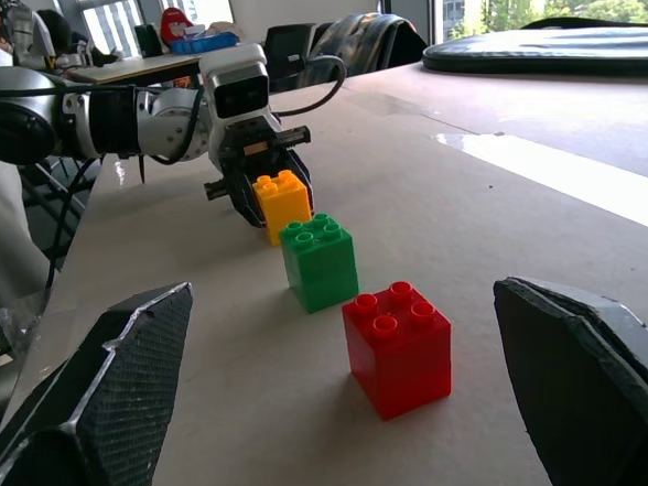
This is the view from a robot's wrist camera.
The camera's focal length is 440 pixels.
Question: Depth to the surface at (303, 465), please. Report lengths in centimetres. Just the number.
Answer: 15.5

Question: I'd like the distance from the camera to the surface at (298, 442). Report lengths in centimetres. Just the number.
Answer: 16.4

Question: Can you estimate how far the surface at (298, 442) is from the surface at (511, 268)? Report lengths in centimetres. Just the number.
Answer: 14.6

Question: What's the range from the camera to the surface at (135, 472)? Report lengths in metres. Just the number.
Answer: 0.068

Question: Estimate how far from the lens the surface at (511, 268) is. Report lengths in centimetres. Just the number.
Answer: 23.5

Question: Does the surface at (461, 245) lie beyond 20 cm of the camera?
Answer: Yes

